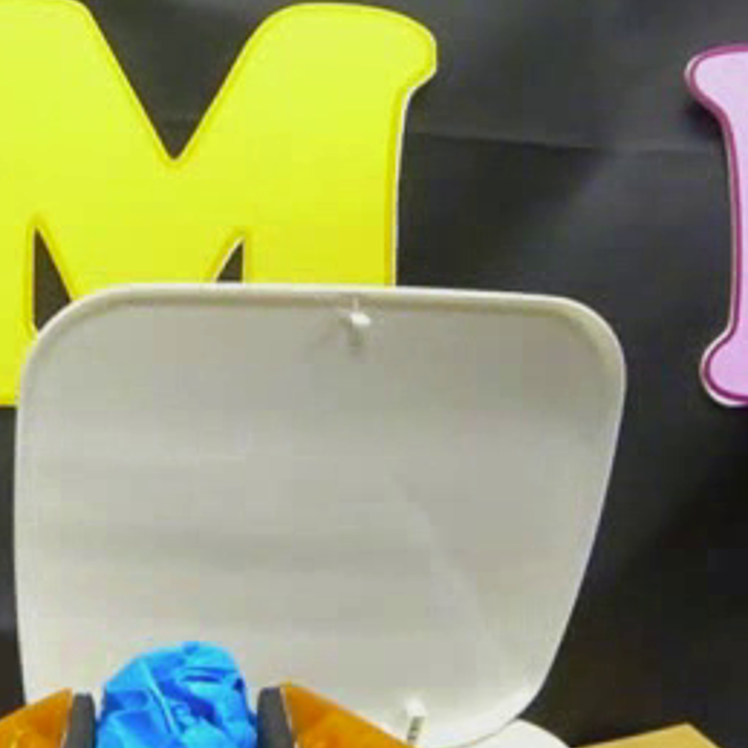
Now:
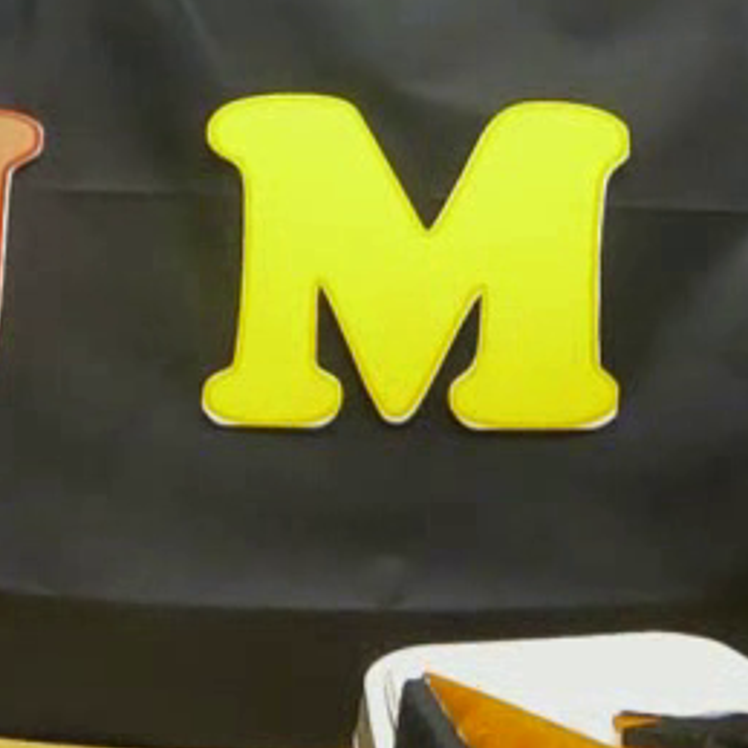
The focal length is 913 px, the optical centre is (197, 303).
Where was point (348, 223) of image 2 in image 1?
[72, 149]
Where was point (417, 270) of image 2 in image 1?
[160, 208]
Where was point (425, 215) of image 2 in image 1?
[172, 140]
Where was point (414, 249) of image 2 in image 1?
[156, 183]
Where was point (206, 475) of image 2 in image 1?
out of view
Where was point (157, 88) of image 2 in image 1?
out of view
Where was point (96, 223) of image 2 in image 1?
out of view
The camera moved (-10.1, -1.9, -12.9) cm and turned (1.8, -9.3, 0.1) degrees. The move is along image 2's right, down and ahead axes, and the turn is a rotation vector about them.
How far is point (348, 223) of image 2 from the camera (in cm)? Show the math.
Same point in image 1: (72, 149)
Lens distortion: too large to triangulate
Depth by eye ≈ 67.2 cm
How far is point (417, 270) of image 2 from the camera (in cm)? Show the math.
Same point in image 1: (160, 208)
Lens distortion: too large to triangulate
Depth by eye ≈ 67.2 cm
